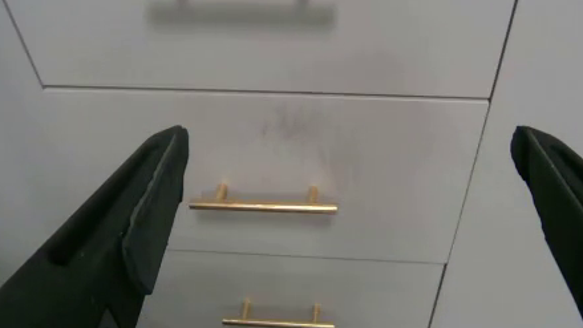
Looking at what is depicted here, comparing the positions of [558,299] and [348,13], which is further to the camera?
[558,299]

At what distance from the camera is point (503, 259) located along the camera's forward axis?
52.0 cm

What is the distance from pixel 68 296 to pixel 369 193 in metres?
0.411

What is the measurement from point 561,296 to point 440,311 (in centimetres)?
16.1

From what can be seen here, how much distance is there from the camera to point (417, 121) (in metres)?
0.399

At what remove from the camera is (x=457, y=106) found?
384 mm

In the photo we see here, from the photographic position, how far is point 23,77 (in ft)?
1.329

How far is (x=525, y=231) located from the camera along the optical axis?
1.589ft

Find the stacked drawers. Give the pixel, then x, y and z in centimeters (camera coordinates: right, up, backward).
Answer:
[270, 175], at (-2.2, -1.2, -46.0)

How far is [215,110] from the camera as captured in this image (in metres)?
0.411

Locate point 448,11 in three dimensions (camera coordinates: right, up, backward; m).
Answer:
(0.123, 0.121, -0.329)

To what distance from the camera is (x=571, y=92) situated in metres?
0.365

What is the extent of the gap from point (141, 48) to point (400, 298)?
455 mm

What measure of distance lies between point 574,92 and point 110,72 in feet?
1.353

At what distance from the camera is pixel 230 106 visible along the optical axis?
15.97 inches

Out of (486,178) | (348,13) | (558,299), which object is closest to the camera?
(348,13)

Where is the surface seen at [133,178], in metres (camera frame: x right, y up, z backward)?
(-0.035, -0.003, -0.100)

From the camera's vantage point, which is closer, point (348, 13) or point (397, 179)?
point (348, 13)
